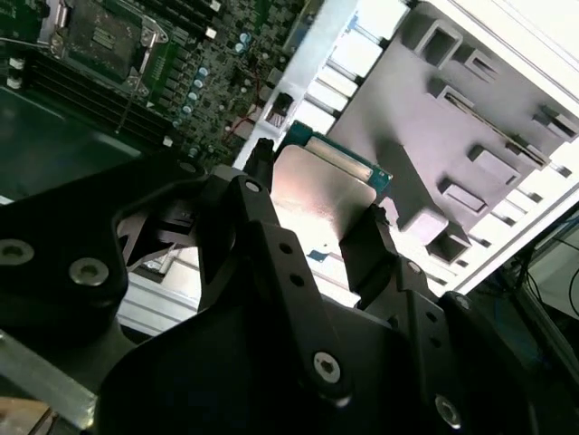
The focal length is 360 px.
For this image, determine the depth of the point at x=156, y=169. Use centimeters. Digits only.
9.8
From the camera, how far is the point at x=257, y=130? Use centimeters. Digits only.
21.2
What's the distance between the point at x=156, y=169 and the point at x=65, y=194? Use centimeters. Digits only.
2.6
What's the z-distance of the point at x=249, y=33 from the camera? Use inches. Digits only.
12.5
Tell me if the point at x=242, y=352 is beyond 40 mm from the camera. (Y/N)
Y.
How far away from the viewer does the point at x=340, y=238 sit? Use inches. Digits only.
6.1
